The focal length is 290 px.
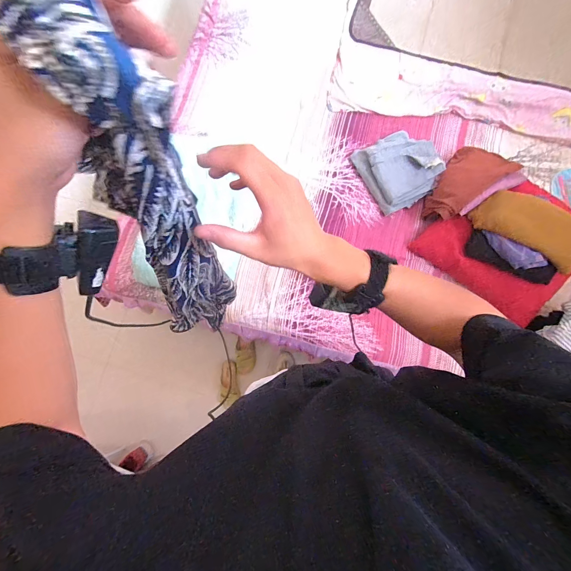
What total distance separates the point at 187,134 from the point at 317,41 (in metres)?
0.643

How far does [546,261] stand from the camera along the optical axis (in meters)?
0.812

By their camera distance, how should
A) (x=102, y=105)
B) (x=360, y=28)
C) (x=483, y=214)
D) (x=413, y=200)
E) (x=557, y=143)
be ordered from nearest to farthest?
(x=102, y=105)
(x=483, y=214)
(x=413, y=200)
(x=557, y=143)
(x=360, y=28)

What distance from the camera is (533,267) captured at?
81.4 cm

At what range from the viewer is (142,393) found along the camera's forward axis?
1.657 meters

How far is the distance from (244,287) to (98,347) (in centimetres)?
104.9

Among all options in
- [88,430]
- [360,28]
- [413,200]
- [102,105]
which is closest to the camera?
[102,105]

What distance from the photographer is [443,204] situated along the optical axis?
994mm

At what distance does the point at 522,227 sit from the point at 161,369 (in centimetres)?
176.8

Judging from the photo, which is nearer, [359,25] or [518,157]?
[518,157]

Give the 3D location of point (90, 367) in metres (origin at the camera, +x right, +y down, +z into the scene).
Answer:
(-1.020, 0.432, 1.493)

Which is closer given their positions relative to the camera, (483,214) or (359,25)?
(483,214)

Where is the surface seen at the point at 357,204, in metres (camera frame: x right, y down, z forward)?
(0.253, -0.278, 1.064)

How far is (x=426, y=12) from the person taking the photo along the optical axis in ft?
4.219

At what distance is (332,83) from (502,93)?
2.129 ft

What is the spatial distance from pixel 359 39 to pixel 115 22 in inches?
55.68

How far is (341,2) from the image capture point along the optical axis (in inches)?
51.47

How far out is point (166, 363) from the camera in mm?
1694

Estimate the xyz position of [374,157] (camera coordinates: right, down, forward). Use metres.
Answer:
(0.302, -0.432, 1.047)

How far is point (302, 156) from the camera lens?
1.125 meters

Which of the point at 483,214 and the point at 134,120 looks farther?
the point at 483,214

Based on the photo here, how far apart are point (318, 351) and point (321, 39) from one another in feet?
4.035

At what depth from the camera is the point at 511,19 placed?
4.054 feet
